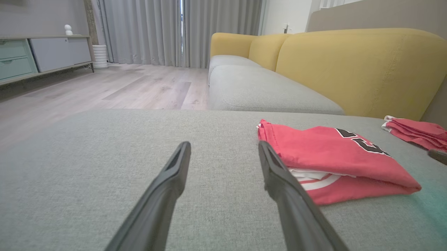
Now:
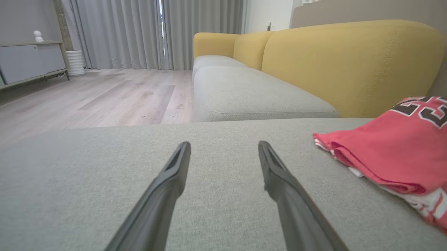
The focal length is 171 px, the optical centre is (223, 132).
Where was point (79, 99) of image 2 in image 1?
[103, 90]
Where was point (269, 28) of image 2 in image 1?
[285, 31]
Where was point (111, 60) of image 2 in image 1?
[132, 55]
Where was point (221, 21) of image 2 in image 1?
[239, 23]
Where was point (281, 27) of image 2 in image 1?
[297, 30]
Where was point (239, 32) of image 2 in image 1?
[256, 33]
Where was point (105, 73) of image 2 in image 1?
[126, 68]
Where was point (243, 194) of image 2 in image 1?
[253, 155]
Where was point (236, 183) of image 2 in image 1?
[247, 149]
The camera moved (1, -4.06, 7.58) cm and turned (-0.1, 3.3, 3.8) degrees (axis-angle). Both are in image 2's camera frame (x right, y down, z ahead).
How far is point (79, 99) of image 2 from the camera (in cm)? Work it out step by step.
In image 1: (103, 90)
Lens distortion: too large to triangulate
Depth by eye ≈ 157.3 cm
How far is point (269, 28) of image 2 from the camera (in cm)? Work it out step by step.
In image 1: (285, 31)
Lens distortion: small
Corrected for the turn = (285, 31) rotated by (0.1, -3.3, -3.8) degrees = (267, 29)
Shift in x = 267 − 269 = -2 px, too small to triangulate
Depth by eye ≈ 208.0 cm
